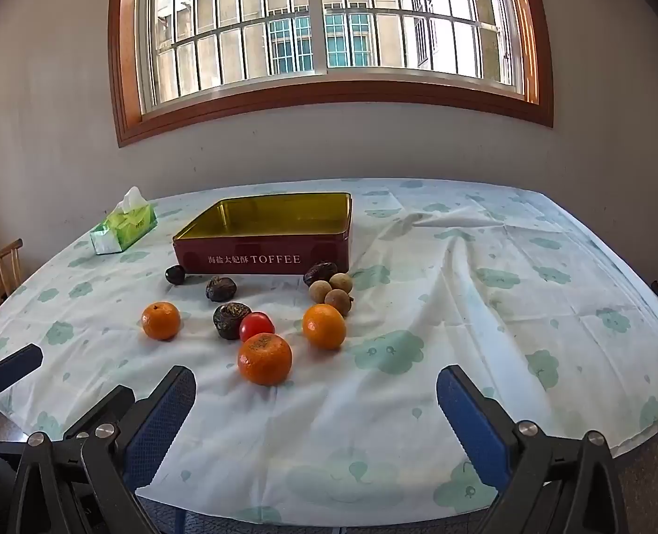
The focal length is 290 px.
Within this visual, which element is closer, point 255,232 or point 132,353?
point 132,353

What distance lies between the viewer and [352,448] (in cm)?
15.7

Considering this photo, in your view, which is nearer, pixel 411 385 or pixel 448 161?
pixel 411 385

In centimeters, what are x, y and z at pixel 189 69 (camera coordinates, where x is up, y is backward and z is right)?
(81.9, -86.7, -55.0)

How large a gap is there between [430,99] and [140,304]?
85.4 centimetres

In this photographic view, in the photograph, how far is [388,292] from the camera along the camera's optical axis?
0.993ft

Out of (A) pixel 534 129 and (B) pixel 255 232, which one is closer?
(B) pixel 255 232

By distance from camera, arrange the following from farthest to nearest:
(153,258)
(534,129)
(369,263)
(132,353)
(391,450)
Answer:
(534,129)
(153,258)
(369,263)
(132,353)
(391,450)

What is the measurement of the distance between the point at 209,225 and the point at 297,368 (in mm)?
329

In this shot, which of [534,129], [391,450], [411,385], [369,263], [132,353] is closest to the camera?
[391,450]

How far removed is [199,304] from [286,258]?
11.5 cm

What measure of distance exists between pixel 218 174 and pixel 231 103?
242 millimetres

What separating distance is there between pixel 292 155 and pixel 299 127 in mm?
90

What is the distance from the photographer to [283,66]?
34.20 inches

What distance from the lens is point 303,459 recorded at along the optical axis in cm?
15.1

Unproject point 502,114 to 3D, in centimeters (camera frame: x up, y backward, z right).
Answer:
(48.2, -68.5, 54.0)

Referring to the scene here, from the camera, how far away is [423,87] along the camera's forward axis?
2.249 feet

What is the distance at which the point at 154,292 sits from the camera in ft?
1.074

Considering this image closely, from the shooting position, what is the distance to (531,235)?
423 mm

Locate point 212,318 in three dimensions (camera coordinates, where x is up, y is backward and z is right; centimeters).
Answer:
(-4.8, -25.4, -11.0)

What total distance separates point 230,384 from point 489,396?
203 mm

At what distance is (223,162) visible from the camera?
2.791 feet

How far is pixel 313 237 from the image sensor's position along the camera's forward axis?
321mm
